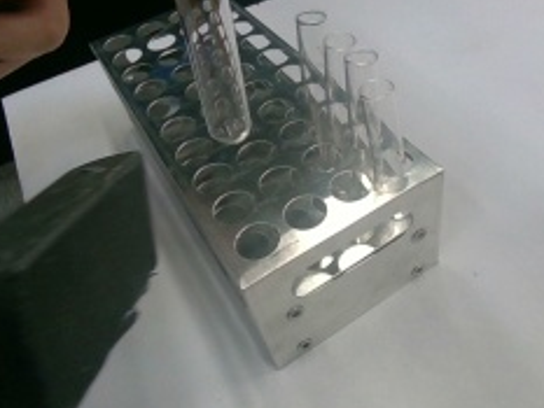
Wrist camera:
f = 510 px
Compute the depth of point 533,346 in camera coordinates. (Unit: inches) No need to be exact.
Roughly 9 inches.
Compute the depth of point 540,162 in camera coordinates. (Unit: inches) No need to be exact.
Roughly 12 inches.
Compute the depth of point 103,106 in camera coordinates. (Unit: inches) No need to be exact.
Roughly 17 inches.
Compute the depth of point 367,66 in camera coordinates. (Unit: inches) No need to be exact.
Roughly 8 inches.
